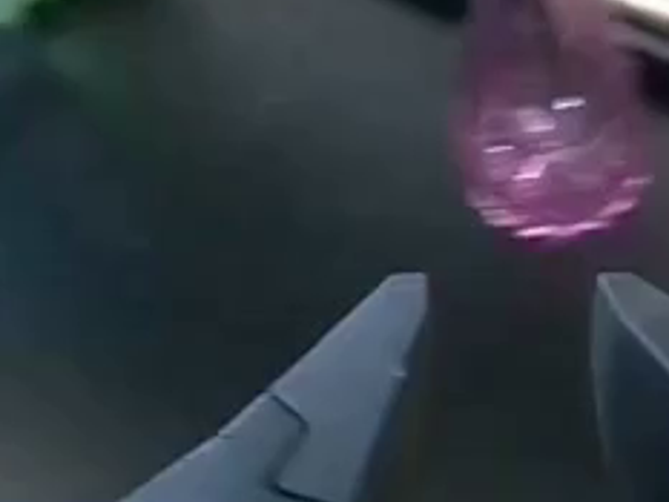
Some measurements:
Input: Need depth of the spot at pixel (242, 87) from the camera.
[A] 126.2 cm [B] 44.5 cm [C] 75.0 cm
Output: B
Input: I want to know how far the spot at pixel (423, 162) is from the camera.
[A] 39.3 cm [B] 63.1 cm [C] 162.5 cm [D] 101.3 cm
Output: A
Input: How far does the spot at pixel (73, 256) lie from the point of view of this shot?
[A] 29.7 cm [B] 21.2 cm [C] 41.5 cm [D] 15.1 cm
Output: C
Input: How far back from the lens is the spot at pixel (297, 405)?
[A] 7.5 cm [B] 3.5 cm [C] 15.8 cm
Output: A
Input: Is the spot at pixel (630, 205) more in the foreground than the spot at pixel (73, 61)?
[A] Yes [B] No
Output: A
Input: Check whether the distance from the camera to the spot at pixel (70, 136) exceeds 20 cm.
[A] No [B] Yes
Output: B
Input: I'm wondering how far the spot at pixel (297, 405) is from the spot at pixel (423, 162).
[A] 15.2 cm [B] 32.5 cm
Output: B
